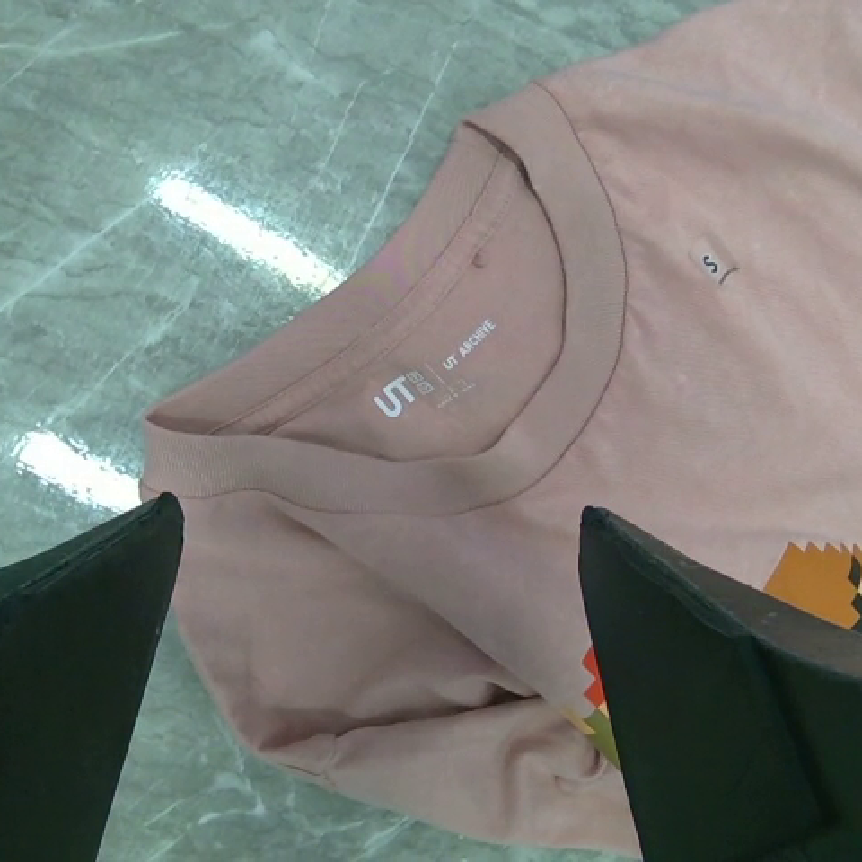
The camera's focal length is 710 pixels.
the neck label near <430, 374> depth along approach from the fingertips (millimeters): 95
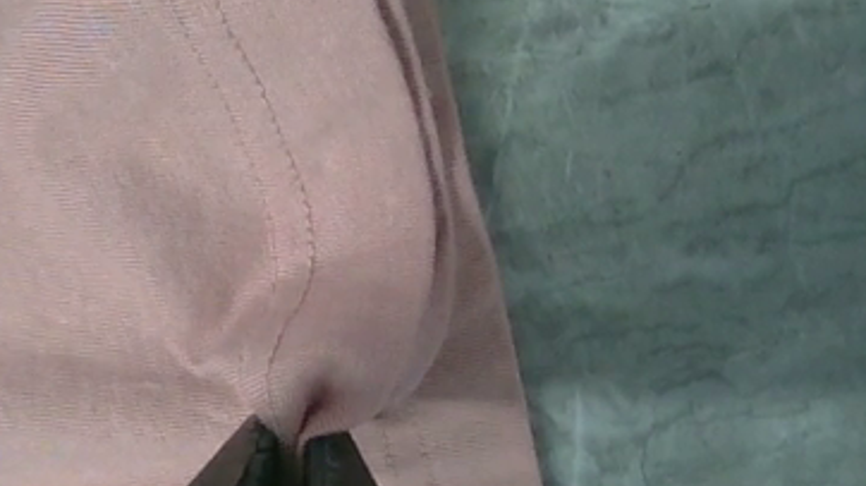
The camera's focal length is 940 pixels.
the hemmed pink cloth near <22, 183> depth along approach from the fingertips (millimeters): 33
